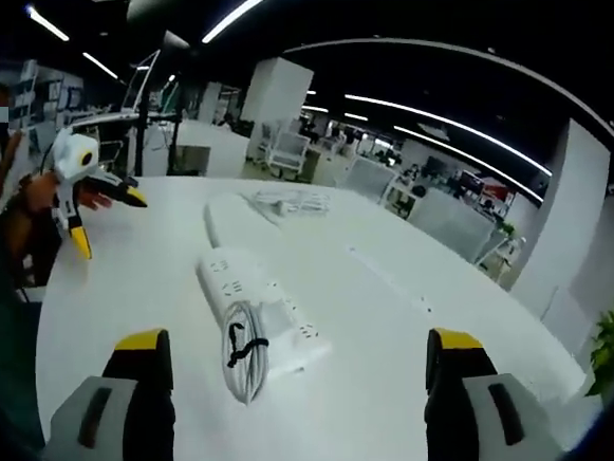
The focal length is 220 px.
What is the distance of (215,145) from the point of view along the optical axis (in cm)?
187.3

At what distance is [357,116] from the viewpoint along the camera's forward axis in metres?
4.803

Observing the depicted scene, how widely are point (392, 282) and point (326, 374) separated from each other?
0.276m

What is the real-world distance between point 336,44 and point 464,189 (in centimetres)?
373.3

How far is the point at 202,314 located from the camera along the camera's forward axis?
0.235 metres

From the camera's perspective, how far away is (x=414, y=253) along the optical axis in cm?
63.3

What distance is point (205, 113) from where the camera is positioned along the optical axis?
4418mm

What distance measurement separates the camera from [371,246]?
1.870 ft

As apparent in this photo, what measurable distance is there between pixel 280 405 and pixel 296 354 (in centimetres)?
5.7

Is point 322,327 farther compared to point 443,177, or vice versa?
point 443,177

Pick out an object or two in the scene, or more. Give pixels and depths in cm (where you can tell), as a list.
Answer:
- white strip (253, 307)
- white table (387, 344): 27.5 cm

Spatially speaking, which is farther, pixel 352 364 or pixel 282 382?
pixel 352 364

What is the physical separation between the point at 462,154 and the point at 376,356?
17.400 feet

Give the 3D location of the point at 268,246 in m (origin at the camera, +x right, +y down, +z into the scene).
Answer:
(-0.072, 0.031, 0.422)

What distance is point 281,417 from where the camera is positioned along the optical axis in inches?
6.01

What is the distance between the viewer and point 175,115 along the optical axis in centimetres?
126.1

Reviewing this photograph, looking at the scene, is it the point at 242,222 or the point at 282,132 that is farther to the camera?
the point at 282,132

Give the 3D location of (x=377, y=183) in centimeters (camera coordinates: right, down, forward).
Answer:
(62.3, -41.5, 187.6)
